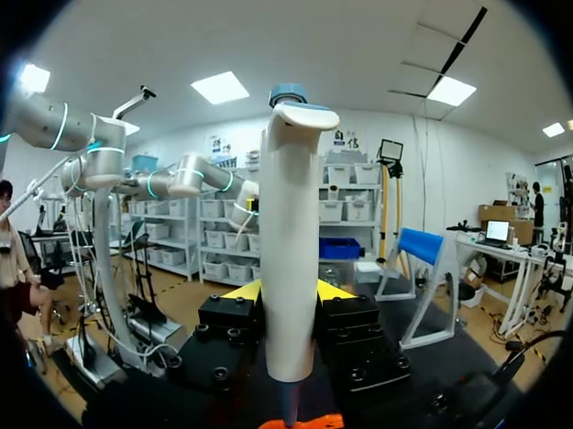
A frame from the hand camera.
[request] distance camera the point at column 172, row 237
Answer in a sentence.
[reply] It's 10.3 ft away.
[request] Need to know if the point at column 187, row 63 is further from the camera than the point at column 444, row 217. Reply YES or NO.
[reply] NO
[request] For this photo, is the point at column 394, row 98 or the point at column 248, row 107 closer to the camera? Tell me briefly.
[reply] The point at column 394, row 98, it seems.
[request] How far does the point at column 444, row 217 sit from the point at column 218, row 202? Tell me briefly.
[reply] Around 10.9 ft.
[request] What is the direct line distance between the point at column 187, row 63 and the point at column 355, row 198? Tell me briefly.
[reply] Close to 8.0 ft.
[request] Tell me: the point at column 218, row 202 or the point at column 355, row 198, which is nearer the camera? Answer in a sentence.
[reply] The point at column 355, row 198 is closer to the camera.
[request] Not the pixel distance, the real one: how far is the point at column 394, row 98 from the point at column 172, row 237? Tell me briefly.
[reply] About 14.0 ft.
